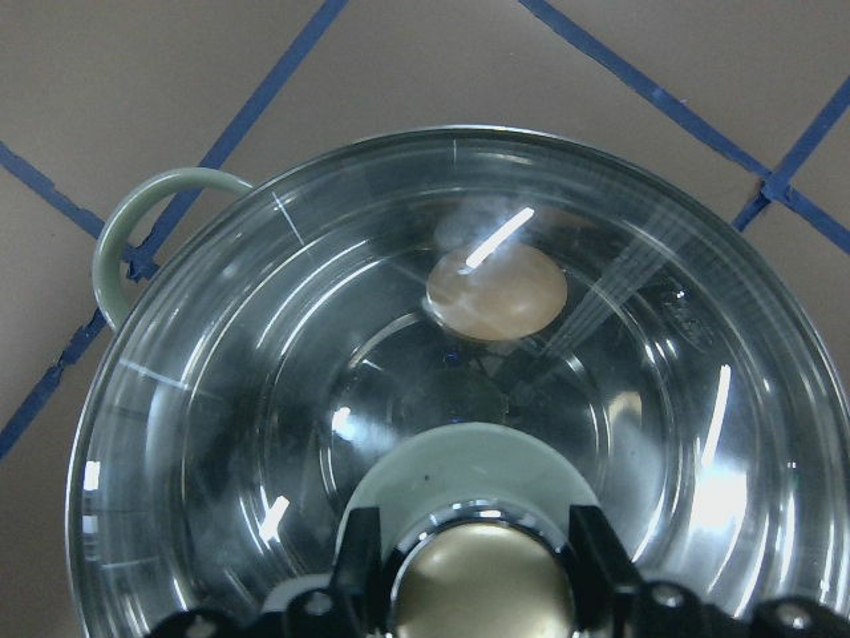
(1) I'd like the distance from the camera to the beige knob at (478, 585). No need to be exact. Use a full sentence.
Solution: The camera is separated from the beige knob at (478, 585) by 5 in.
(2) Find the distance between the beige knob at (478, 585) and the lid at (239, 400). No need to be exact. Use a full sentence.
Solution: The distance separating the beige knob at (478, 585) and the lid at (239, 400) is roughly 5 in.
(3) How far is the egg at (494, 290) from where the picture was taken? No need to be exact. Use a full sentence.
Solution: Measured from the camera, the egg at (494, 290) is 10 in away.
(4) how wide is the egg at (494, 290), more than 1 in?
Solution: Yes
